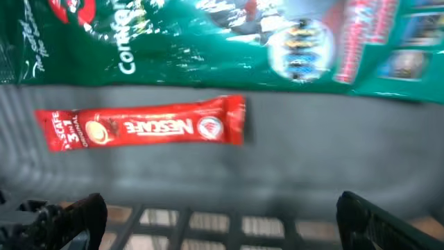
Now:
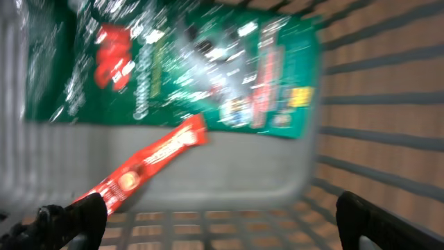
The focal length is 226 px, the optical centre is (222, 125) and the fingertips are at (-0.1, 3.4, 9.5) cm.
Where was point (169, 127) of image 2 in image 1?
[178, 86]
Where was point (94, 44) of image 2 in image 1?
out of view
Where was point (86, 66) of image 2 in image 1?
out of view
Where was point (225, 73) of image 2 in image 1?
out of view
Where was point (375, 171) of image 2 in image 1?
out of view
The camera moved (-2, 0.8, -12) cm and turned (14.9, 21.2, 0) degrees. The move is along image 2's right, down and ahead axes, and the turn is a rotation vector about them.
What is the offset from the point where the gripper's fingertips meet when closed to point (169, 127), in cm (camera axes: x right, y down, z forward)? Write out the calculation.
Same point in image 1: (178, 86)
Lens distortion: small
Corrected for the turn = (178, 86) rotated by (-14.9, -21.2, 0) degrees = (80, 144)
Shift in x = 80 - 169 = -89 px
Pixels from centre = 80 - 222 = -142 px
Depth = (focal length · move right - pixels from centre · move ahead) / shift = (226 · (-2) - (-142) · (-12)) / (-89) = (-452 - 1704) / (-89) = -2156 / (-89) = 24.2 cm
Right of the camera = (x - centre x) · depth / focal length = (169 - 222) · 24.2 / 226 = -5.7 cm
Down from the camera = (y - centre y) · depth / focal length = (127 - 125) · 24.2 / 226 = 0.2 cm
Offset = (right, down, depth) - fingertips = (-5.7, 0.2, 24.2) - (-0.1, 3.4, 9.5) = (-5.6, -3.2, 14.7) cm
If I closed now, would that point be between the fingertips? no
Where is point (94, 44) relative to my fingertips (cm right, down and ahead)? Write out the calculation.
Same point in image 1: out of view, so can't triangulate
Depth ≈ 21.9 cm
Right of the camera ≈ -12.7 cm
Down from the camera ≈ -7.9 cm
Offset = (right, down, depth) - fingertips = (-12.7, -7.9, 21.9) - (-0.1, 3.4, 9.5) = (-12.6, -11.3, 12.4) cm
If I closed now, would that point be between the fingertips? no
